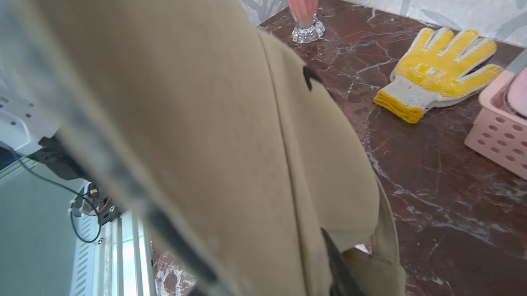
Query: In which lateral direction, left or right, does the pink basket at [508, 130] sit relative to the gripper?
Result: Right
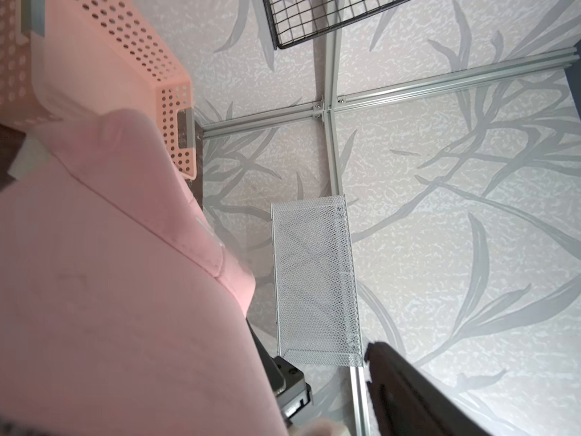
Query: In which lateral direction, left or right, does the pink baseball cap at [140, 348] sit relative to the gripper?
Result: Left
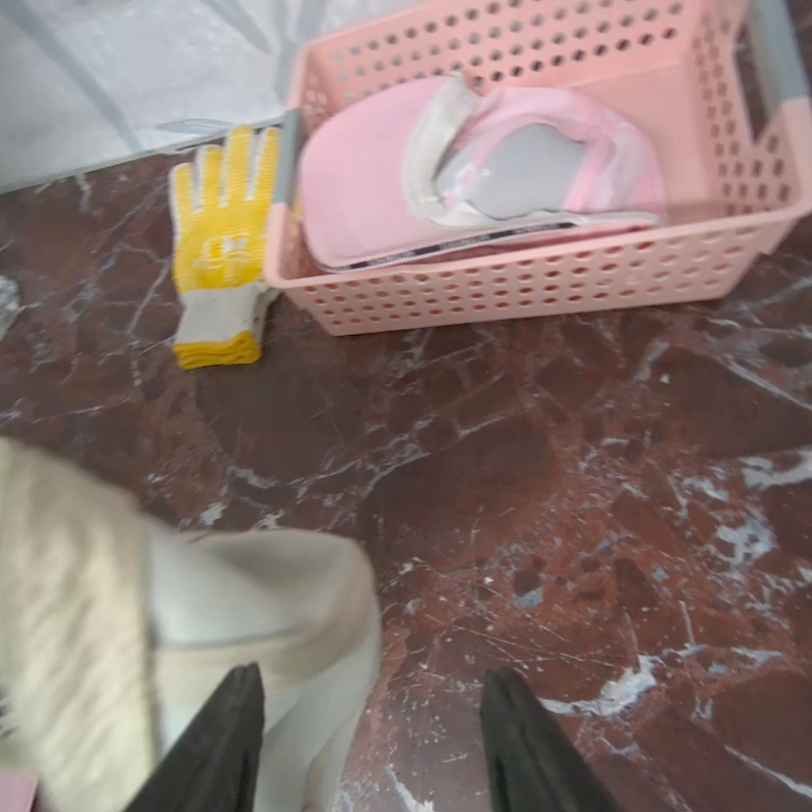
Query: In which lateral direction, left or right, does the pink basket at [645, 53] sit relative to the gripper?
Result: Right
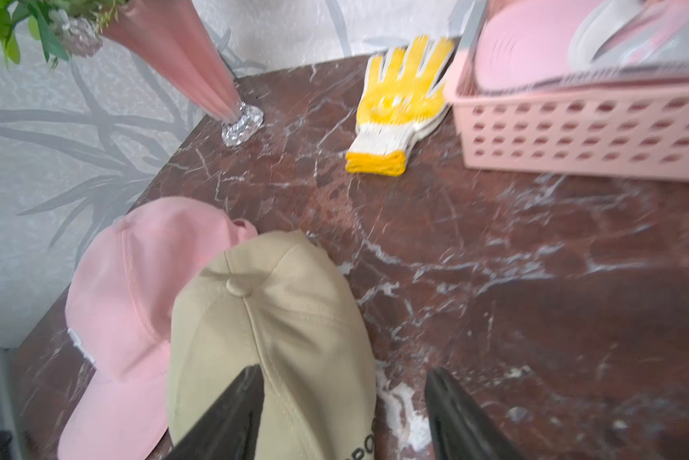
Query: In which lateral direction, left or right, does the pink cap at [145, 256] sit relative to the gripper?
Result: Left
